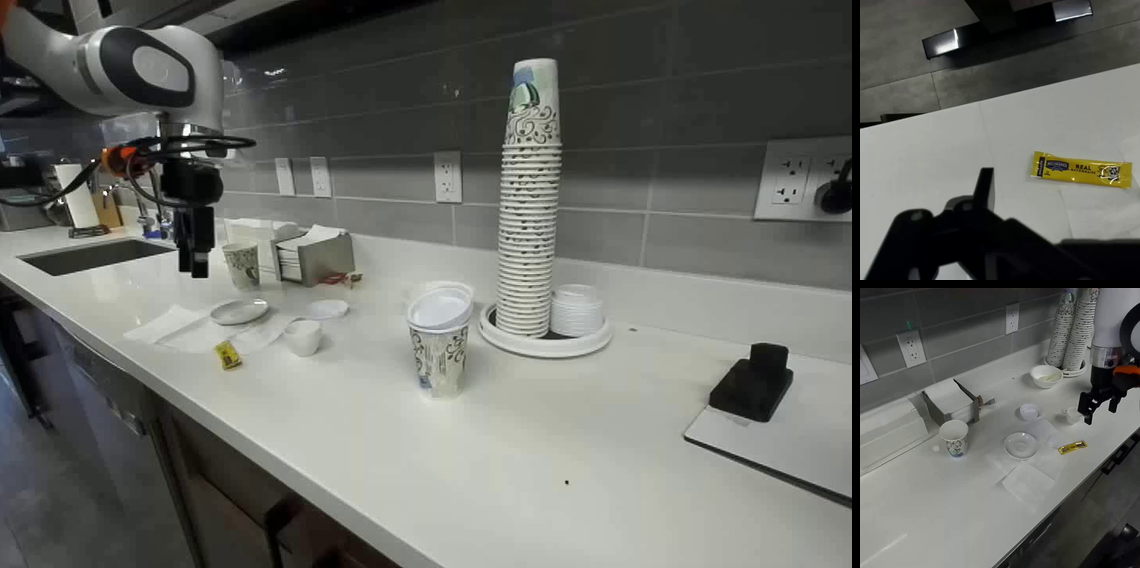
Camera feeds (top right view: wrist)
Would you mind estimating how wide the yellow mayonnaise packet at 1082,170 is? Tell me briefly. The yellow mayonnaise packet at 1082,170 is roughly 0.027 m across.
How long would the yellow mayonnaise packet at 1082,170 be if I held it up to a ruler? Use a full sentence. The physical length of the yellow mayonnaise packet at 1082,170 comes to roughly 0.109 m.
Camera distance of the desk at 884,194? Tell me briefly. The desk at 884,194 is at a depth of 0.347 m.
How much distance separates the camera from the yellow mayonnaise packet at 1082,170? Use a full sentence. By my estimate, the yellow mayonnaise packet at 1082,170 is 0.313 m from the camera.
